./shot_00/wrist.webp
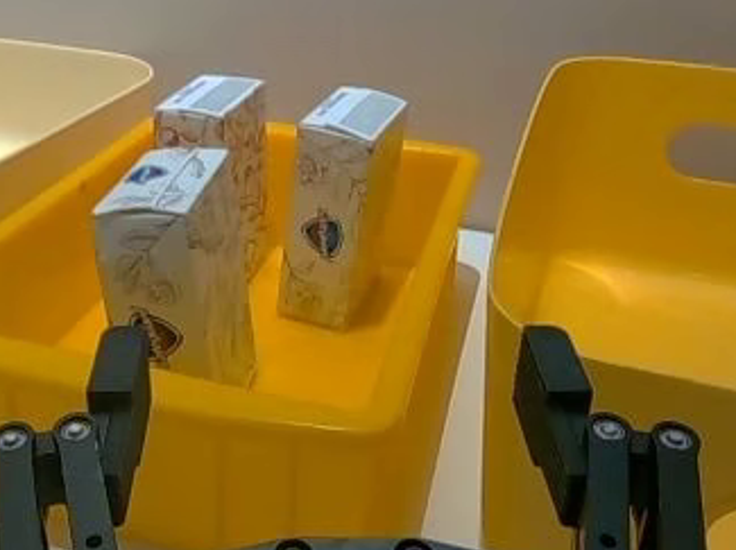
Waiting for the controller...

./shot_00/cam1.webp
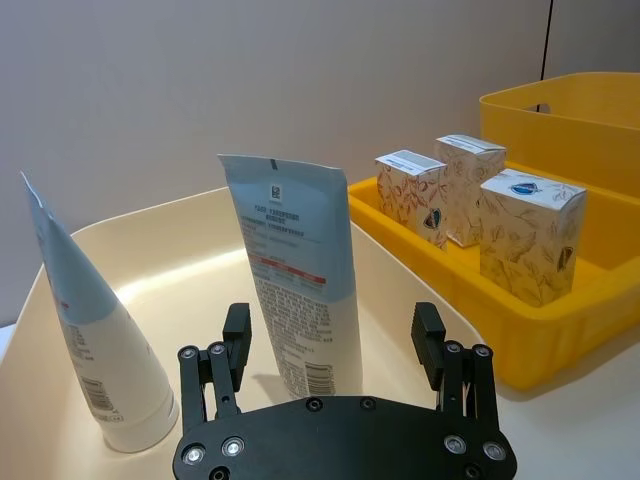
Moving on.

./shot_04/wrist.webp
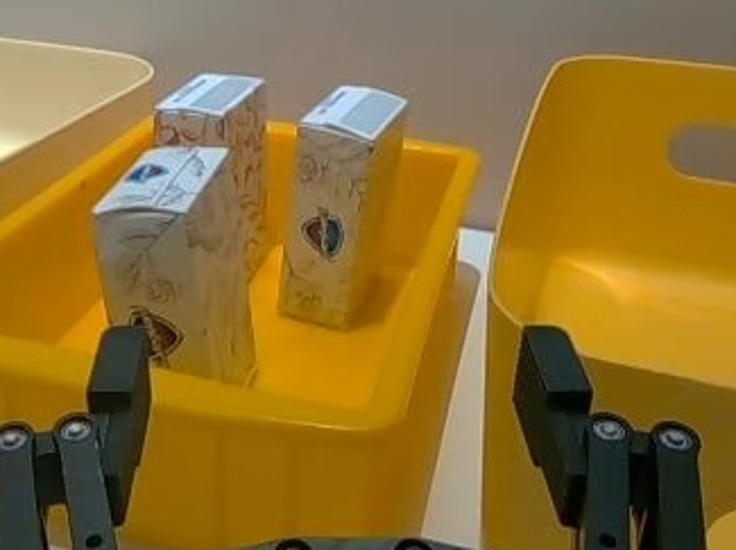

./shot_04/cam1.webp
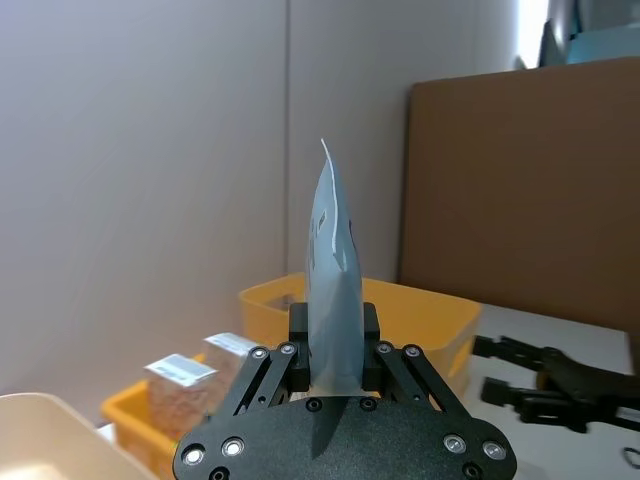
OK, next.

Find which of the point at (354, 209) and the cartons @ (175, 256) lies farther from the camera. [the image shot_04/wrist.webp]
The farther one is the point at (354, 209).
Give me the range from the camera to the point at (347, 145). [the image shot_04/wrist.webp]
It's about 37.6 centimetres away.
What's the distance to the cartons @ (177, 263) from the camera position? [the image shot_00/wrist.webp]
It's 29.6 centimetres away.
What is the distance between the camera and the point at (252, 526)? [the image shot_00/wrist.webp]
It's about 28.3 centimetres away.
